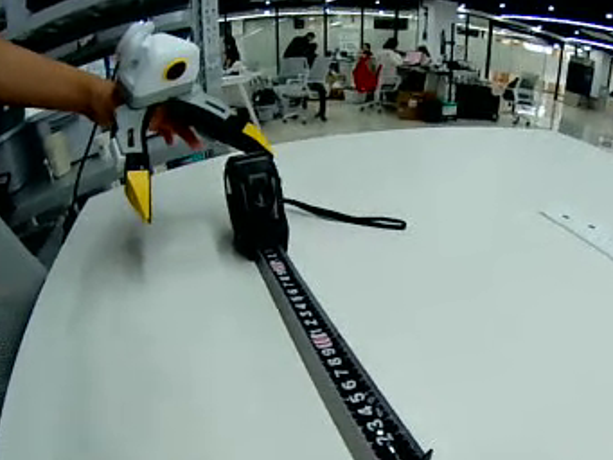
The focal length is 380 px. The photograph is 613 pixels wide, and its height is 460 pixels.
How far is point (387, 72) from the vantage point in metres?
4.968

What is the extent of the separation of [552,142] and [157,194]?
844mm

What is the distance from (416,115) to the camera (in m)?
4.559

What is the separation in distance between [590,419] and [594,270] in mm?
190

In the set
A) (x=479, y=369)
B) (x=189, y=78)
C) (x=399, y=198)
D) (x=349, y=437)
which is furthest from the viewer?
(x=399, y=198)

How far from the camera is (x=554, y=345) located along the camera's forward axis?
0.690ft

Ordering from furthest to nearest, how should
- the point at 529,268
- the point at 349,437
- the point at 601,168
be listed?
the point at 601,168 → the point at 529,268 → the point at 349,437

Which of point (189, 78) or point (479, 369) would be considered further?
point (189, 78)

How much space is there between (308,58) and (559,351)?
5636 millimetres

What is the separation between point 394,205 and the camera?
42.5 cm

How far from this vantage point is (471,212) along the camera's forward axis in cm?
39.9

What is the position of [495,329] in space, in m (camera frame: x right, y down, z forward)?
(0.129, 0.065, 0.232)

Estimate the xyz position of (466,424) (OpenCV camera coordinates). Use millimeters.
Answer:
(84, 102, 169)

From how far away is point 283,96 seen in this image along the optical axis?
15.526ft

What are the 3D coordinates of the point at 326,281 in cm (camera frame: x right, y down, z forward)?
(1.6, 4.1, 30.2)

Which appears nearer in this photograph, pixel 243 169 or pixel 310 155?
pixel 243 169

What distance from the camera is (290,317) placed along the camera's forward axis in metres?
0.255

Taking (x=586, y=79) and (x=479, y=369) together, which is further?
(x=586, y=79)

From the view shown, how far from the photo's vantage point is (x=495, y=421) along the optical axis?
0.550 ft

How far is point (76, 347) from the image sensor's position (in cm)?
26.1

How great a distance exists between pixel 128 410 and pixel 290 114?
4885mm

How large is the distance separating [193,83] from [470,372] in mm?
377

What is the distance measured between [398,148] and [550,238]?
0.350m
